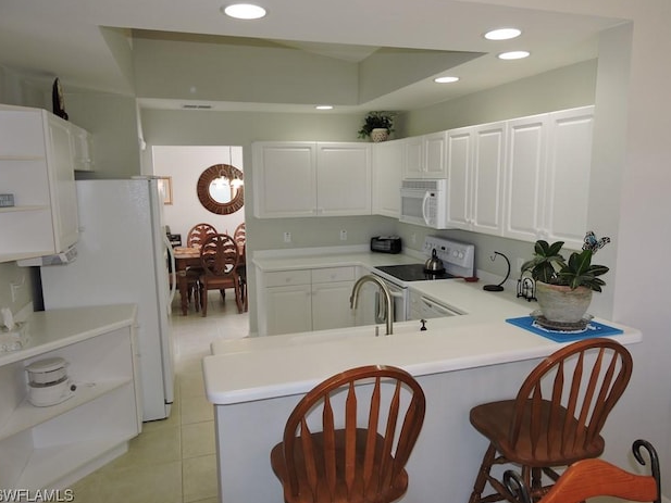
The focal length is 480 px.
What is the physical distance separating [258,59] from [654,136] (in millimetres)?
3057

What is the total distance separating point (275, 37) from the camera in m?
2.22

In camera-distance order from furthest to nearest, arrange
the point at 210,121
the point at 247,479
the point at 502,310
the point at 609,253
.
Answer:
the point at 210,121
the point at 502,310
the point at 609,253
the point at 247,479

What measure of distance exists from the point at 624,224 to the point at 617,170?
0.82ft

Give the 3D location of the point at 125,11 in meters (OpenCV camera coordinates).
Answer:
(-0.80, -0.92, 1.84)

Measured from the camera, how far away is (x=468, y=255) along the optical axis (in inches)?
148

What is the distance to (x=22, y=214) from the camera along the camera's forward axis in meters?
2.33

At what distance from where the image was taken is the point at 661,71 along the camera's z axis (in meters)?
2.18

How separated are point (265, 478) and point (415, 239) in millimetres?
3333

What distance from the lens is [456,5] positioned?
1.85 meters

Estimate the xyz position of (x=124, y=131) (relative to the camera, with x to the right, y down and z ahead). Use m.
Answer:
(-1.65, -0.93, 3.78)

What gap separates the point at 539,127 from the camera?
266 centimetres

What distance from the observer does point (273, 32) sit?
7.03 feet

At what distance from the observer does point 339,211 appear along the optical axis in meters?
4.74

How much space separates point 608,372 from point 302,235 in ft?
11.8

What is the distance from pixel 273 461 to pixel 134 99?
10.5 feet

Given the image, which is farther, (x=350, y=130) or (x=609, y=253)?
(x=350, y=130)

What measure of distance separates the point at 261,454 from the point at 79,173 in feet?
9.80

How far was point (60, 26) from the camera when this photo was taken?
2060mm

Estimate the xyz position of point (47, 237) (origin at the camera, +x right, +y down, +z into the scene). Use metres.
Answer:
(-1.43, -0.07, 2.40)

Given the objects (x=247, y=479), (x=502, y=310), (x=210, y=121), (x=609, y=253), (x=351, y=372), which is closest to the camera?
(x=351, y=372)

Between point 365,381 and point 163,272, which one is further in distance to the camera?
point 163,272

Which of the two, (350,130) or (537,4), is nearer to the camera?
(537,4)
